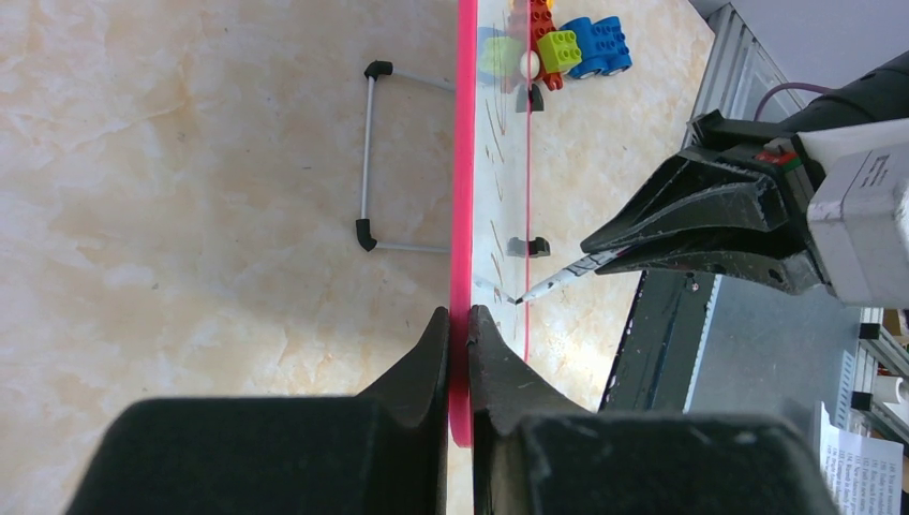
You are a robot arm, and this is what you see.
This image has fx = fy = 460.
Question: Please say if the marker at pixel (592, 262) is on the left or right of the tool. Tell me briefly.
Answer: From what I can see, right.

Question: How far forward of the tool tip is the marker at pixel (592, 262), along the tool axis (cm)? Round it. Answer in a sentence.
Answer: I'd say 10 centimetres.

